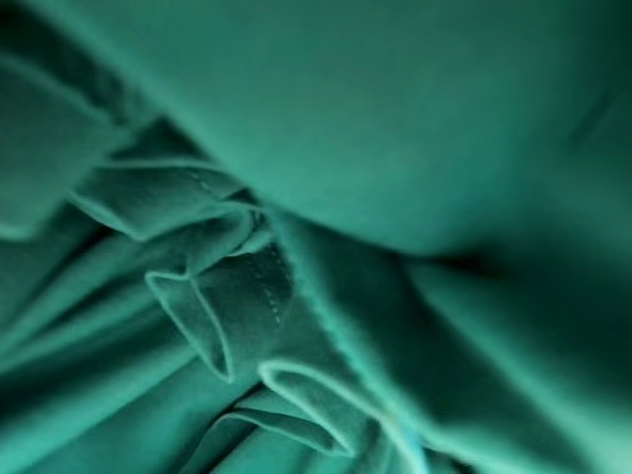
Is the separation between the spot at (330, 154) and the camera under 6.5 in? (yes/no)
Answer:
Yes.
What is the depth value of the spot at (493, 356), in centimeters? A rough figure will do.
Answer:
6 cm.
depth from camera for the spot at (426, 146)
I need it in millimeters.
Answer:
64 mm.
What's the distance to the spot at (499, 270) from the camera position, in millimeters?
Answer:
68 mm.
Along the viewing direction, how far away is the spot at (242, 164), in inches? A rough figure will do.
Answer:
3 in.
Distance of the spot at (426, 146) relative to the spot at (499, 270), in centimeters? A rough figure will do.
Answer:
3 cm.
